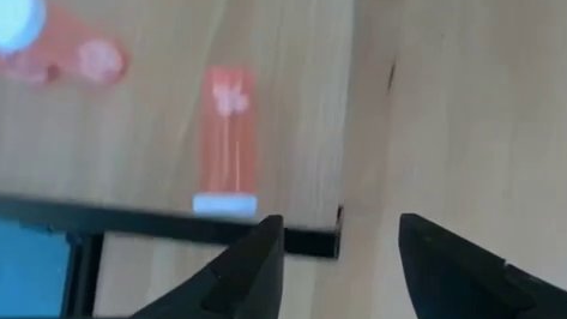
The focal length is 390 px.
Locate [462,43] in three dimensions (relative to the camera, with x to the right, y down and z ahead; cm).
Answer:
(14.7, -9.5, 31.1)

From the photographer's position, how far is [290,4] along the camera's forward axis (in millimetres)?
183

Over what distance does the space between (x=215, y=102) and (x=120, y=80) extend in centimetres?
4.9

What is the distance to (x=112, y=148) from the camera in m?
0.192

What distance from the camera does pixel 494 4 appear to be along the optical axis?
1.013ft

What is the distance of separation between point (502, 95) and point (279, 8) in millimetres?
214

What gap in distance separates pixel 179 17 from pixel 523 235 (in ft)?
0.938

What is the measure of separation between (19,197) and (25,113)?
0.045 metres

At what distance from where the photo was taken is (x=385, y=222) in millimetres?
308

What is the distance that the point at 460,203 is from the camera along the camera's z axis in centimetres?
30.0

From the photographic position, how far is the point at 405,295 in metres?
0.295

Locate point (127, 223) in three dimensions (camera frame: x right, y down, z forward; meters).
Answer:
(-0.066, 0.027, 0.168)

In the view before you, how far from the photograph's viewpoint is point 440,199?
30.3cm

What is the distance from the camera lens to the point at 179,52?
0.626 ft

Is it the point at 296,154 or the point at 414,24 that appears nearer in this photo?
the point at 296,154

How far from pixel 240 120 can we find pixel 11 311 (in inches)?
12.78

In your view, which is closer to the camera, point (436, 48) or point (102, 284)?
point (436, 48)

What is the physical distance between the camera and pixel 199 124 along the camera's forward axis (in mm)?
186

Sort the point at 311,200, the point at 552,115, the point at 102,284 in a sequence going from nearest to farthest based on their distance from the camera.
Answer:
the point at 311,200, the point at 552,115, the point at 102,284

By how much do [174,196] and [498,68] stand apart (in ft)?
0.885

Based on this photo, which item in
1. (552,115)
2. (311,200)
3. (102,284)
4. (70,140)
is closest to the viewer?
(311,200)

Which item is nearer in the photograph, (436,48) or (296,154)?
(296,154)

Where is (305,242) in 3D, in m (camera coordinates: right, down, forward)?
(0.010, 0.036, 0.170)
